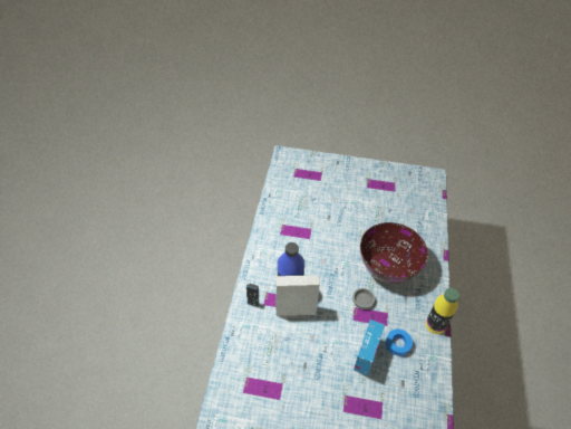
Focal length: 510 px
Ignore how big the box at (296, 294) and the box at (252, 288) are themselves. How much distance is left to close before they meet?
4.0 cm
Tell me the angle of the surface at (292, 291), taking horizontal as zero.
89°
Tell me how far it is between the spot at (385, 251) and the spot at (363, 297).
15.5 cm
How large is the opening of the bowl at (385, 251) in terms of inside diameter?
16.3 cm
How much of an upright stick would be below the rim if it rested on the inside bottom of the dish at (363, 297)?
1.4 cm
